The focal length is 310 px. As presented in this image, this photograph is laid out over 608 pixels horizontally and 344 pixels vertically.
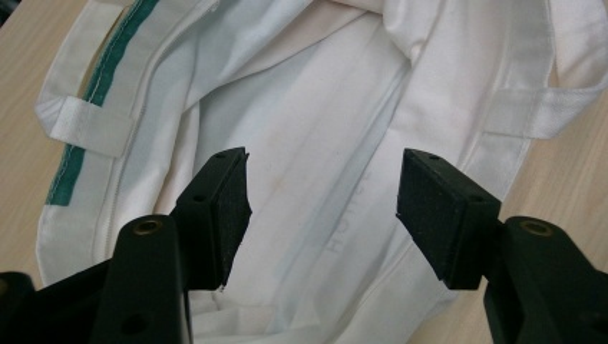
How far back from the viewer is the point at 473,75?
0.589ft

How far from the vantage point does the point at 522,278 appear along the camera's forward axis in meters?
0.06

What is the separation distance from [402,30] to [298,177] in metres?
0.12

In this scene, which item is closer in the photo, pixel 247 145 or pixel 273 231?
pixel 273 231

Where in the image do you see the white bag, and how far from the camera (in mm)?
(316, 144), 218 mm

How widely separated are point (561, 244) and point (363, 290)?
0.360 feet

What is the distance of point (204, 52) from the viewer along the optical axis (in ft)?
0.72

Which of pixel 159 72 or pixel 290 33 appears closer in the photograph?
pixel 159 72

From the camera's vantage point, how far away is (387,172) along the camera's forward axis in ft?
0.61

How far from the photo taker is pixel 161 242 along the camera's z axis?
0.07 metres

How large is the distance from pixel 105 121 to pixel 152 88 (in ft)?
0.12

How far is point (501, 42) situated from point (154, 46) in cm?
19.9

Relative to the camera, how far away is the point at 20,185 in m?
0.27

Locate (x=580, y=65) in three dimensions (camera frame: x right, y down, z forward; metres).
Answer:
(0.143, -0.055, 0.160)

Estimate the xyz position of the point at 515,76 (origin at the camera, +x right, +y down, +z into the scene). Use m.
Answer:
(0.107, -0.048, 0.157)

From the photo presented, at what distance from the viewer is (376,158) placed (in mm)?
189

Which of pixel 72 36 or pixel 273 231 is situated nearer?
pixel 273 231

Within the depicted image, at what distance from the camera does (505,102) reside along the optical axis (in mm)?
157
